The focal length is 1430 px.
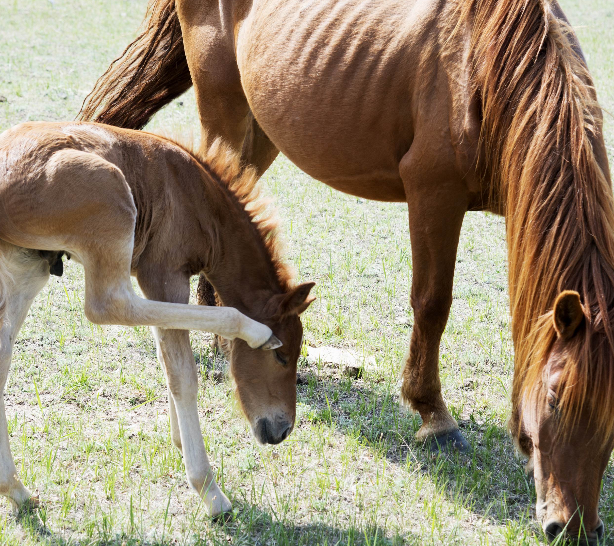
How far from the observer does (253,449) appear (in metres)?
7.25

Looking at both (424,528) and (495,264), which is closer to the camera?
(424,528)

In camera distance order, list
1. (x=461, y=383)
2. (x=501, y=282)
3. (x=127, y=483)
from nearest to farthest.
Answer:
(x=127, y=483)
(x=461, y=383)
(x=501, y=282)

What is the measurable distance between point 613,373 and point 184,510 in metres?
2.24

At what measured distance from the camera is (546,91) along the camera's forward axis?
591cm

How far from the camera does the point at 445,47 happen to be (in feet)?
22.0

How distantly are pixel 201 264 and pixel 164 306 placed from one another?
733 mm

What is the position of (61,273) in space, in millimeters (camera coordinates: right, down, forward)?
(-1072, 3, 6256)

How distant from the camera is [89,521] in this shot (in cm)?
590

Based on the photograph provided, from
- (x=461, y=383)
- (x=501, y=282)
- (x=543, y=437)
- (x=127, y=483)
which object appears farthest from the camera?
(x=501, y=282)

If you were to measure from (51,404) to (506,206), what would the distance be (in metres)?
2.93

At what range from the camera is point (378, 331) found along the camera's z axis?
971 centimetres

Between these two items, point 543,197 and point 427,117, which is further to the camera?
point 427,117

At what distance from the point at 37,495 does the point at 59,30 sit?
18029 mm

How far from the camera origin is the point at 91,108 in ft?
32.8

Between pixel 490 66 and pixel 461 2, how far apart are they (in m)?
0.61

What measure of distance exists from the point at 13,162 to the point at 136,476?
5.76 ft

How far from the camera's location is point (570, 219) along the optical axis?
546 cm

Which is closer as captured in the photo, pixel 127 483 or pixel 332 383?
pixel 127 483

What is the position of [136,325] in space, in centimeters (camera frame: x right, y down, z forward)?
(-70, 22, 591)

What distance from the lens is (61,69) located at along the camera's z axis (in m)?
19.7

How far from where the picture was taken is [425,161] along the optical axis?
6735mm

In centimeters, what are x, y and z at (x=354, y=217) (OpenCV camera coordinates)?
(43, -51, 1315)
